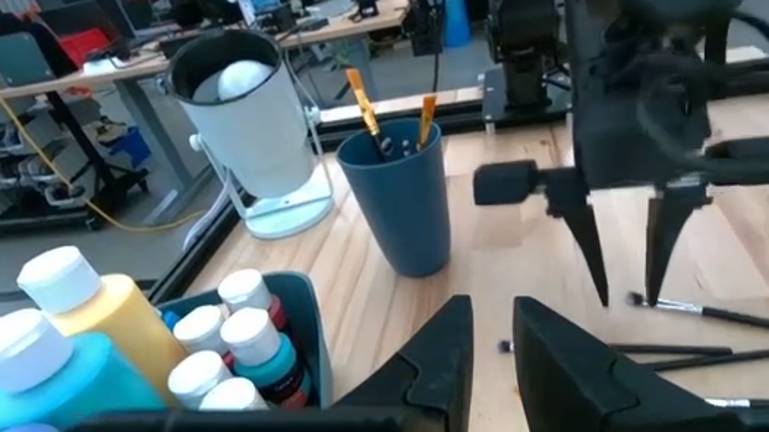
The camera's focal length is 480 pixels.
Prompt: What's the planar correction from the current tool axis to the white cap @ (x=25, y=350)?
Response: 180 mm to the left, 51 mm down

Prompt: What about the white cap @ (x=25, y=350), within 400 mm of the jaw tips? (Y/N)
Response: Y

